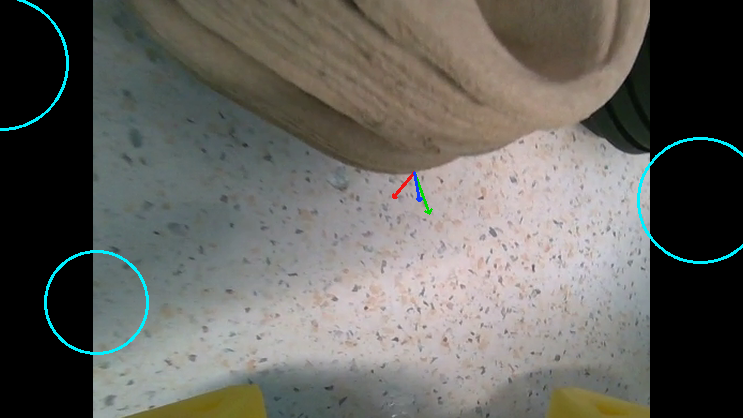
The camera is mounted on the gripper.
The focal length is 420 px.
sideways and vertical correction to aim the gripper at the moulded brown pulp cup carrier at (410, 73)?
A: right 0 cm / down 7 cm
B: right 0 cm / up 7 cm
B

